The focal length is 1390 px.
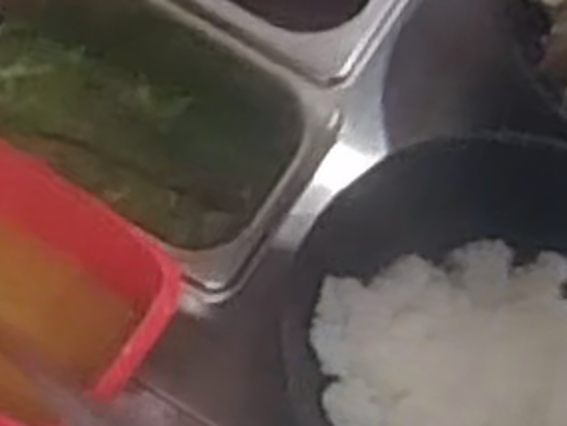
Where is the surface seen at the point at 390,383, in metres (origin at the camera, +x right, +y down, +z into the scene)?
(0.043, 0.069, 0.570)

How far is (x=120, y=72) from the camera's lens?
2.075 ft

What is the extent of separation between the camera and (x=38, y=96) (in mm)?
625

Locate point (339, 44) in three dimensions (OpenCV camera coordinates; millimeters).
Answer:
(23, -72, 610)

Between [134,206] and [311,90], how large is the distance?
0.090 meters

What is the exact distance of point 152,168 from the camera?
60.5cm

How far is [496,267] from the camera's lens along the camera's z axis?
60.2cm

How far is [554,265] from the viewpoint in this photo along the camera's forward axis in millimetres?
605

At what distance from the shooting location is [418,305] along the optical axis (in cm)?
58.2

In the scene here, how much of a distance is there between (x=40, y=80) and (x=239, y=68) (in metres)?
0.091

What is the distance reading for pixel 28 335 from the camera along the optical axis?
57.9 centimetres

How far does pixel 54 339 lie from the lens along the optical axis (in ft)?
1.903

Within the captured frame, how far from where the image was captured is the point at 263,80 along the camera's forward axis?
610 mm

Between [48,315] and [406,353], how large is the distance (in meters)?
0.150

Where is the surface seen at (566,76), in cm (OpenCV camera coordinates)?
(12.4, -6.0, 64.3)
